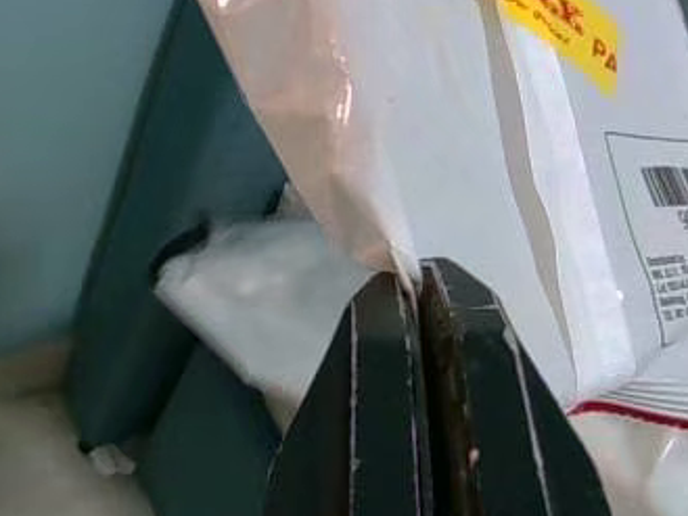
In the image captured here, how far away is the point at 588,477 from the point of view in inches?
2.92

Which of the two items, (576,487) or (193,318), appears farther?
(193,318)

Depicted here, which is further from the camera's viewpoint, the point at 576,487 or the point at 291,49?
the point at 291,49

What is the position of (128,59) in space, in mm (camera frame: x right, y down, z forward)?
(-157, -145, 615)

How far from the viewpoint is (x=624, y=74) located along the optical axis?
16.1 centimetres

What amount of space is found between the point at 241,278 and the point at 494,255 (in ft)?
1.808

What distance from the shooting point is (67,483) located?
2.888 ft

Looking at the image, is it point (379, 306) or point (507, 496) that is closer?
point (507, 496)

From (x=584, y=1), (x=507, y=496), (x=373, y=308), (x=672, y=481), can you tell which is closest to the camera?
(x=507, y=496)

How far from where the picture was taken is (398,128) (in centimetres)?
11.6

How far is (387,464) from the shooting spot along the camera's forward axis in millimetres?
73

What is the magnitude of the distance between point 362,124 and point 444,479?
5.2 centimetres

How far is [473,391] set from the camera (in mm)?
77

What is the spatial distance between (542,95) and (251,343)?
0.531 m

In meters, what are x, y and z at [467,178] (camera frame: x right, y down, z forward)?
(0.018, -0.012, 0.123)

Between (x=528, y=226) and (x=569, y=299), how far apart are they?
1.3 centimetres

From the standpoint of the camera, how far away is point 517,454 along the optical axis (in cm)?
7.3

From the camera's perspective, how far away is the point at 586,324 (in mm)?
133

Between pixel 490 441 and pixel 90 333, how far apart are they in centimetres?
76.8

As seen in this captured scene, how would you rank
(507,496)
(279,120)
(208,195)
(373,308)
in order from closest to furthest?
1. (507,496)
2. (373,308)
3. (279,120)
4. (208,195)

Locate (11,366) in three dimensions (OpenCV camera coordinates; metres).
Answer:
(-0.320, 0.104, 0.832)

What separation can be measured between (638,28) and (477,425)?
0.124 meters

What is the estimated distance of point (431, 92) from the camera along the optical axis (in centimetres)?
12.3
